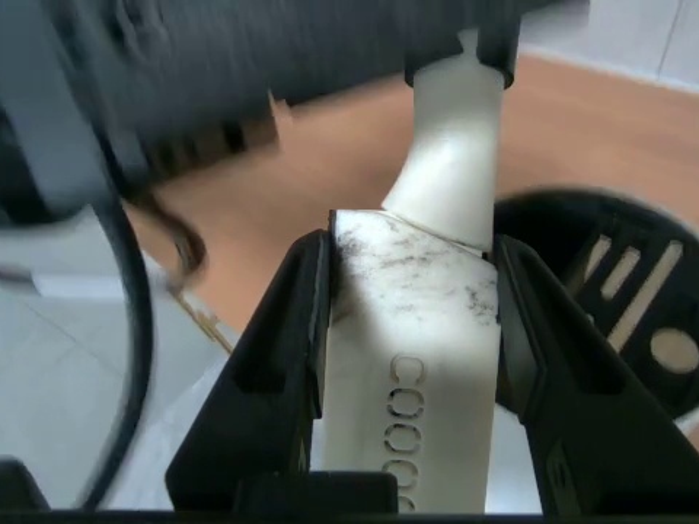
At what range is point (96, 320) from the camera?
1.049 metres

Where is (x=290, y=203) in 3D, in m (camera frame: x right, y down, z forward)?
(-0.082, -0.082, 0.675)

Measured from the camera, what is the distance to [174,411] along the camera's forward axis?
51.47 inches

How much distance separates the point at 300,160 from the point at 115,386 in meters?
0.770

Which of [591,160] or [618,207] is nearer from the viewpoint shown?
[618,207]

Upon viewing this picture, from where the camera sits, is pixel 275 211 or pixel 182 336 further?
pixel 182 336

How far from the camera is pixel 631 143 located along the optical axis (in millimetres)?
601

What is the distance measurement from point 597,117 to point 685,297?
0.524 m

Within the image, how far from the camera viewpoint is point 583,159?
599mm

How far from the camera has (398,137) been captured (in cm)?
72.6

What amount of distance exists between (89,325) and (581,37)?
42.03 inches

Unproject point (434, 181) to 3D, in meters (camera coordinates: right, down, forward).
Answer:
(0.025, -0.023, 0.137)

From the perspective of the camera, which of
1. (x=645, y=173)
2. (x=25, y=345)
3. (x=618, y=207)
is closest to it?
(x=618, y=207)

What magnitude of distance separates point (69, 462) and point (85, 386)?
0.687ft

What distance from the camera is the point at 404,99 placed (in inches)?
31.43

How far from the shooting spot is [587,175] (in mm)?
575

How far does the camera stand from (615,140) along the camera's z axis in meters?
0.612

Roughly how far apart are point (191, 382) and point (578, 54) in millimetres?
1178

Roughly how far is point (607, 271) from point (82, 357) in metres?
1.106

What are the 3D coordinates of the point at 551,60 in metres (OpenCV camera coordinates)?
(0.302, -0.302, 0.689)

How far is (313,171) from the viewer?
71.5cm

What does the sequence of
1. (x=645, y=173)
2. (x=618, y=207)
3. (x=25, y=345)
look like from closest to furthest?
(x=618, y=207) → (x=645, y=173) → (x=25, y=345)
